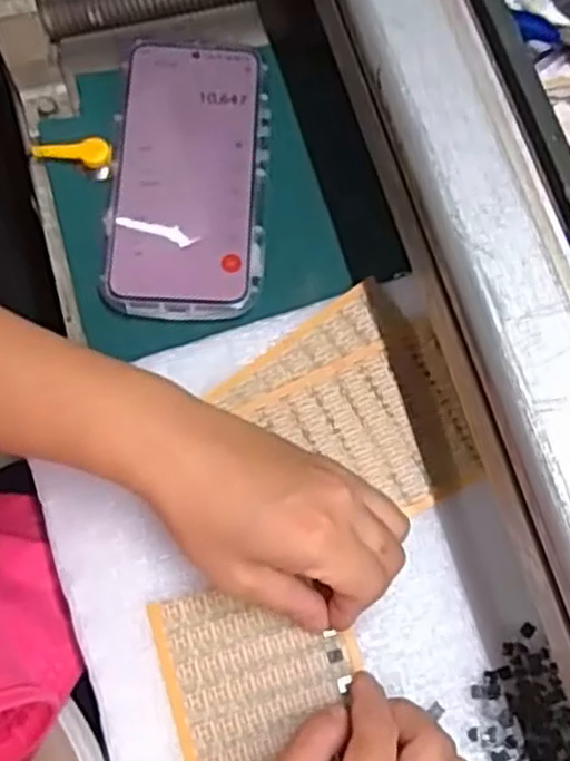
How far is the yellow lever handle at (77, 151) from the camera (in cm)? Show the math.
Endpoints: (31, 153), (114, 153)
True span ≈ 4.4 cm
Apparent span = 114 - 31 = 83 px
Focal length ≈ 840 px
Depth = focal length · true span / apparent span = 840 · 4.4 / 83 = 44.5 cm
